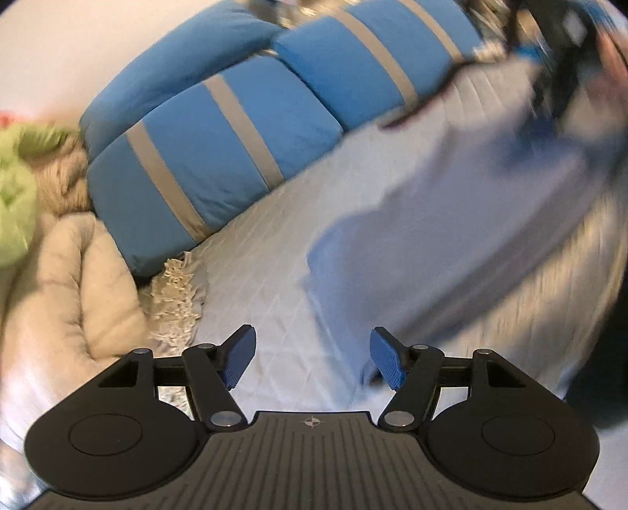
Query: Tell me how far into the scene the surface at 374,154 sits, measured from the camera. In millimetres, please. A rough figure will do.
Result: About 502 mm
Query: Next: the surface at 100,75 or the surface at 482,381, which is closer to the camera?
Result: The surface at 482,381
Query: Judge whether the surface at 93,72 lies more than 260 mm away from the camera.
Result: Yes
Query: how far is the surface at 234,327 from the surface at 482,381 in real life
In millimetres, please. A rough figure will do.
Result: About 308 mm
Query: Given the surface at 238,389 and the surface at 234,327, return the one closer to the camera.
Result: The surface at 238,389
Query: What depth would a depth sensor at the camera report for the surface at 379,272, in millimetres? A rough figure will do.
Result: About 248 mm
Query: From the surface at 374,154, how far is the surface at 238,389, in millimetres? A rough figure will do.
Result: About 436 mm
